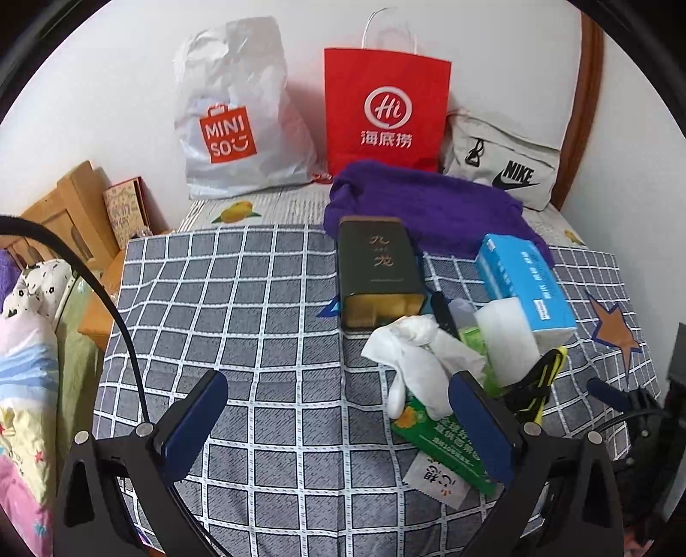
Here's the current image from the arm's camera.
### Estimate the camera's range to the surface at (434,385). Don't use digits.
Nineteen centimetres

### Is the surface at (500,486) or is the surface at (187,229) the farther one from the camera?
The surface at (187,229)

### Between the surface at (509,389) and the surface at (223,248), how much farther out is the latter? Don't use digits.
Fourteen centimetres

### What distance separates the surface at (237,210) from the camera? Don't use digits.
Forty-two centimetres

